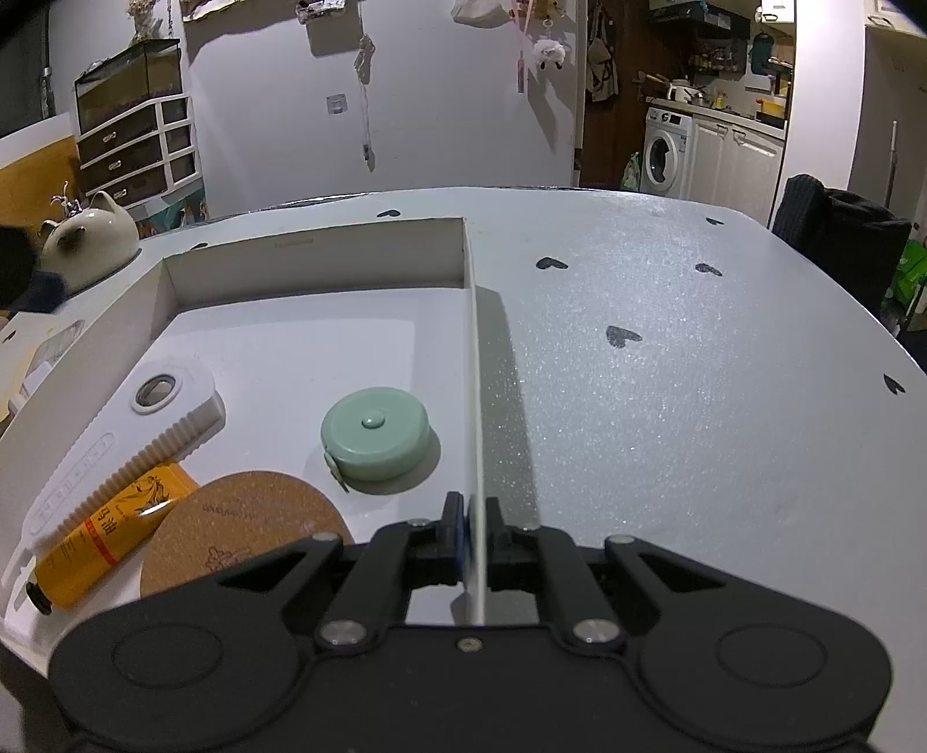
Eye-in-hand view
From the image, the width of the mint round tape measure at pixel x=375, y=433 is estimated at 5.0 centimetres.
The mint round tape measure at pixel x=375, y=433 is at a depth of 19.1 centimetres.
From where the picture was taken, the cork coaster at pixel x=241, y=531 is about 15.5 centimetres away.
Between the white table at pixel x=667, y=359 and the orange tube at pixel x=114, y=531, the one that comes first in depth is the orange tube.
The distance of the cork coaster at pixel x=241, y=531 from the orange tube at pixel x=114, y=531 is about 7.3 centimetres.
